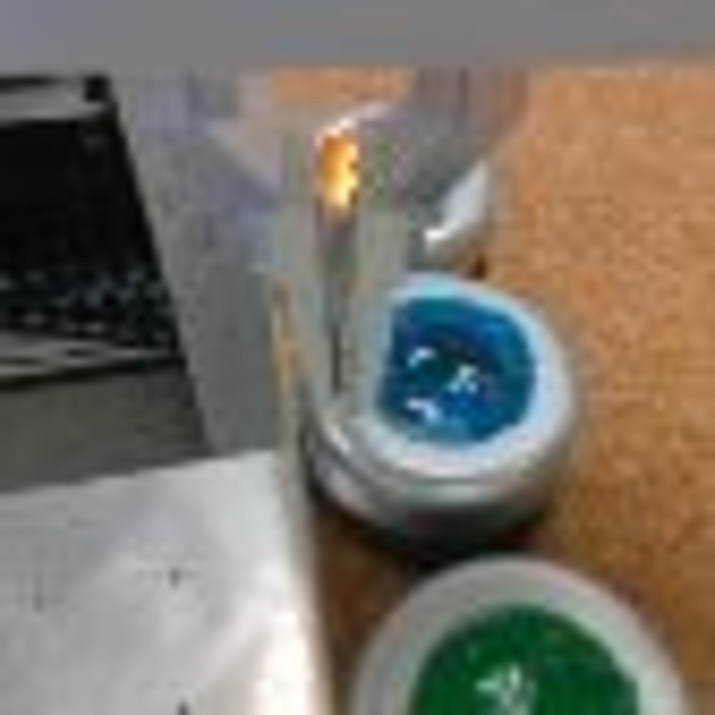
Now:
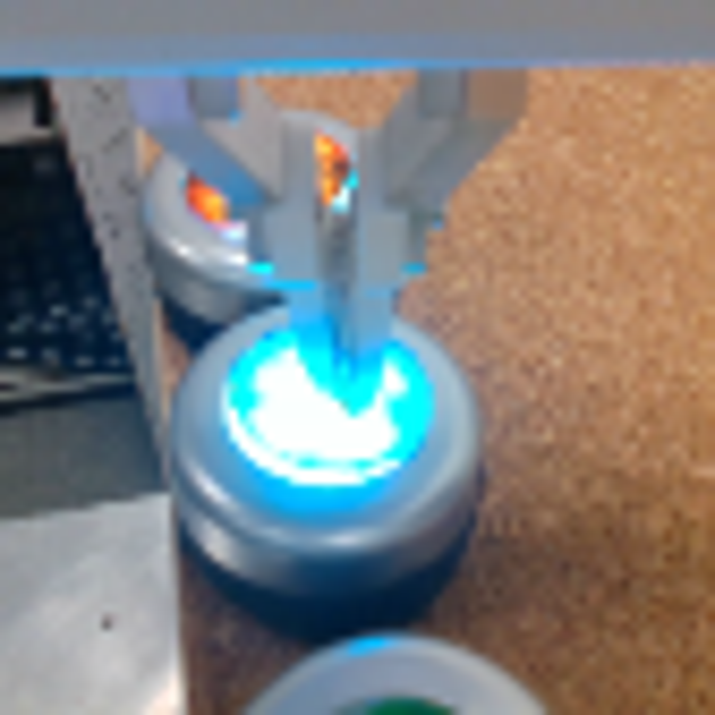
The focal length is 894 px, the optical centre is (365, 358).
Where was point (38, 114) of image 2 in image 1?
[88, 89]
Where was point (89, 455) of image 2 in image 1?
[135, 424]
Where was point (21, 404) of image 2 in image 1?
[70, 374]
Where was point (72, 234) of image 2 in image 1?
[119, 208]
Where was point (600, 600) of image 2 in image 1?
[675, 537]
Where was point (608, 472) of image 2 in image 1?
[681, 428]
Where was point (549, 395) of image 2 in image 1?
[625, 360]
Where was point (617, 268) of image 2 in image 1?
[685, 245]
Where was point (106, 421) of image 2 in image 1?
[151, 391]
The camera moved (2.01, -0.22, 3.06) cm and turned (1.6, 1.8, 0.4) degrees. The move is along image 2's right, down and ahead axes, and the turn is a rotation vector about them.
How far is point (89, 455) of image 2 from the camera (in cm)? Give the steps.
Match in image 1: (135, 424)
Lens distortion: small
Corrected for the turn = (135, 424) rotated by (-1.6, -1.8, -0.4) degrees = (105, 452)
Parallax in x = 105 - 89 = 16 px
Pixels from centre = 105 - 365 = -260 px
Depth = (focal length * move right - pixels from centre * move ahead) / parallax = (894 * 2.01 - (-260) * 3.06) / 16 = (1796.94 - (-795.6)) / 16 = 2592.54 / 16 = 162.0 cm
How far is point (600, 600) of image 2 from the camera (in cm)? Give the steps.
Match in image 1: (675, 537)
Lens distortion: small
Corrected for the turn = (675, 537) rotated by (-1.6, -1.8, -0.4) degrees = (647, 559)
Parallax in x = 647 - 600 = 47 px
Pixels from centre = 647 - 365 = 282 px
Depth = (focal length * move right - pixels from centre * move ahead) / parallax = (894 * 2.01 - 282 * 3.06) / 47 = (1796.94 - 862.92) / 47 = 934.02 / 47 = 19.9 cm
